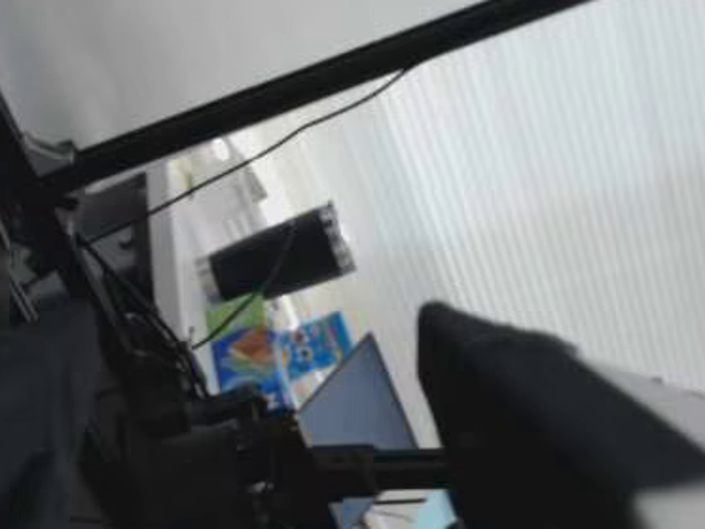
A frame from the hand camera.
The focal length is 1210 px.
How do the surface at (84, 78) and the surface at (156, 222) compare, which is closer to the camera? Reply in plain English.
The closer one is the surface at (84, 78).
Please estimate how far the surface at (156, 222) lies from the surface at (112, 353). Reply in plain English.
It's about 49.5 cm.
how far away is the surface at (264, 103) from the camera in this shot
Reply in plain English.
Estimated at 79.8 cm.
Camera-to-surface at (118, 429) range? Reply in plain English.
Somewhere near 81.5 cm.
